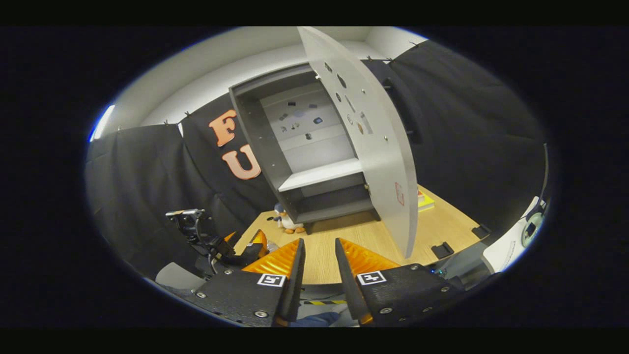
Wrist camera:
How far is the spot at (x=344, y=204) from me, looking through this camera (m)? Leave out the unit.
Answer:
0.773
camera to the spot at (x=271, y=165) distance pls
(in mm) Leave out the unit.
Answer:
709
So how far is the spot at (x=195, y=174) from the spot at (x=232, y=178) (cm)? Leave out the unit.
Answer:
34.1
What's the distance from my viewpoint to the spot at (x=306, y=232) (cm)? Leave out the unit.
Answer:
76.5
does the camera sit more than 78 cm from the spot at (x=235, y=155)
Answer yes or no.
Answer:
Yes
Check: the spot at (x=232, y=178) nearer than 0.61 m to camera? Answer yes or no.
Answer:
No
